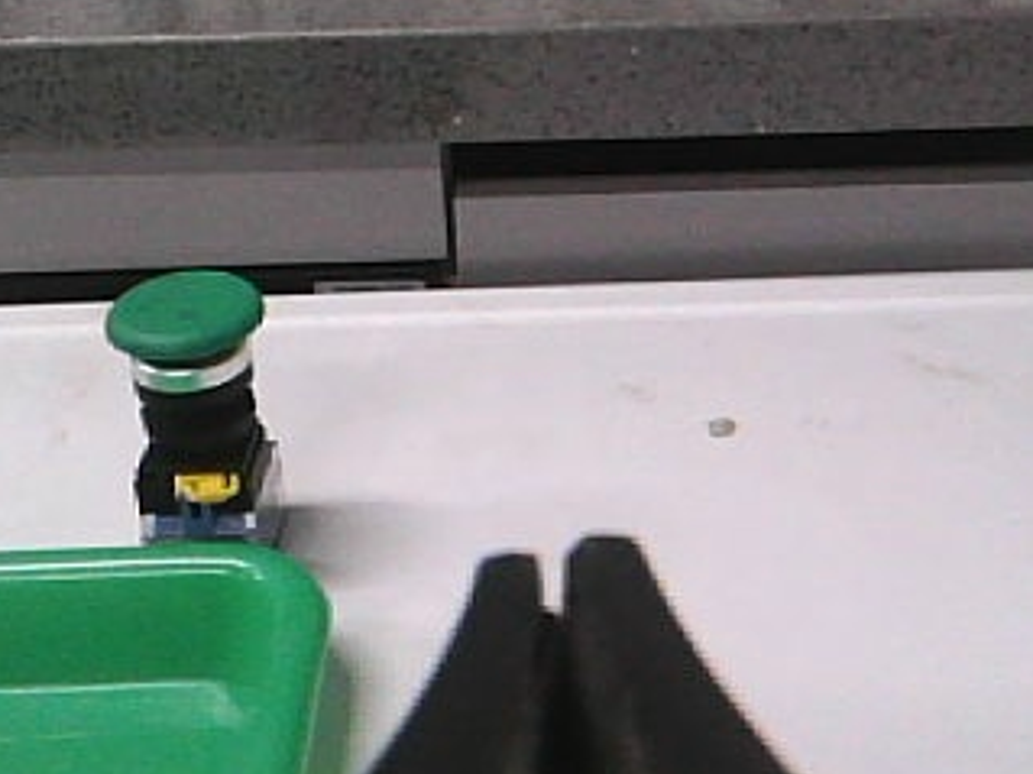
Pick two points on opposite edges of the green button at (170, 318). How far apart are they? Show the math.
True span ~ 3.7 cm
Edges: (108, 318), (260, 318)
Span in the image = 260 - 108 = 152 px
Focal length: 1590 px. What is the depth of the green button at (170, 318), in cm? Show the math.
Depth = focal length * true span / span in the image = 1590 * 3.7 / 152 = 38.7 cm
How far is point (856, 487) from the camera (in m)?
0.449
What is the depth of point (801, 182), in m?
0.553
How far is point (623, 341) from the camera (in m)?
0.528
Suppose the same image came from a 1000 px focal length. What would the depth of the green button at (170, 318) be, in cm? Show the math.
Depth = focal length * true span / span in the image = 1000 * 3.7 / 152 = 24.3 cm
